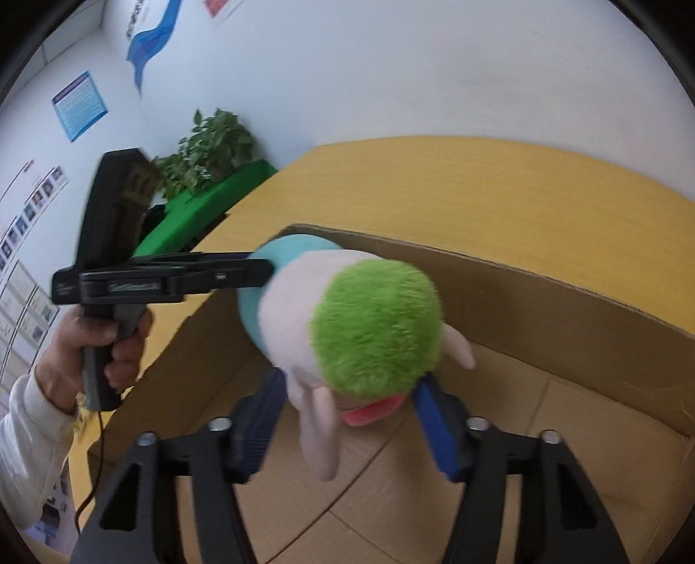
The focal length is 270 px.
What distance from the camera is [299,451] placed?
0.171 meters

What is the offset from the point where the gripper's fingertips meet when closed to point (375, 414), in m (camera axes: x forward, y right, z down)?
(0.017, 0.016, 0.032)

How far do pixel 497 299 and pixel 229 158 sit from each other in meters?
1.142

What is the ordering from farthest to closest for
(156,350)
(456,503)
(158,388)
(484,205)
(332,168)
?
(332,168) > (156,350) > (484,205) > (158,388) > (456,503)

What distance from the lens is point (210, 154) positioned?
87.8 cm

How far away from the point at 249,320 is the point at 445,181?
32.8 centimetres

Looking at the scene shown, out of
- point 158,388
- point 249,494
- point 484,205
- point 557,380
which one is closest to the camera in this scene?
point 557,380

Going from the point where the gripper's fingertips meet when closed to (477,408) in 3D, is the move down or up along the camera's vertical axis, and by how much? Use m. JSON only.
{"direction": "down", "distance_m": 0.035}

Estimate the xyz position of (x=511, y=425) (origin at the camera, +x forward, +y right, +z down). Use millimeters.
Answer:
(132, 104, 80)

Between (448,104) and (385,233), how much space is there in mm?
444

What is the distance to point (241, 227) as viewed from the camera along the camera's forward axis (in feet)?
1.609

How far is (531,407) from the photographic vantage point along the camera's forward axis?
5.25 inches

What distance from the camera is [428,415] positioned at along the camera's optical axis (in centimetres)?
9.4

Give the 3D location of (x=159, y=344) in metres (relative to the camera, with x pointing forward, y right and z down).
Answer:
(0.343, -0.298, 0.071)

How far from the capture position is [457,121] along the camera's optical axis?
0.485 meters

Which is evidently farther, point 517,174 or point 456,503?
point 517,174

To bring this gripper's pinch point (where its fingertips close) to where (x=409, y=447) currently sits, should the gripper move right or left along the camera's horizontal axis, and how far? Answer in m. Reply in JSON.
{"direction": "right", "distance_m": 0.039}

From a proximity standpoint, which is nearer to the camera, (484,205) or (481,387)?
(481,387)

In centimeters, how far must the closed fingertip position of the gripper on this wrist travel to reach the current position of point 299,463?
9.6

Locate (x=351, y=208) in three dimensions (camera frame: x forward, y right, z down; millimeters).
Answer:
(374, 6, -131)

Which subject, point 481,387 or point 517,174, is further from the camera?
point 517,174

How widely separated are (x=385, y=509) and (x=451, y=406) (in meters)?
0.099

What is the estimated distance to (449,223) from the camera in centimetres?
27.9

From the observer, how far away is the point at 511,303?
147mm

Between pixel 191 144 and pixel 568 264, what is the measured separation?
4.226 feet

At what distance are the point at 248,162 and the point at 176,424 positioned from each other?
3.735ft

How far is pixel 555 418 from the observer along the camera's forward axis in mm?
120
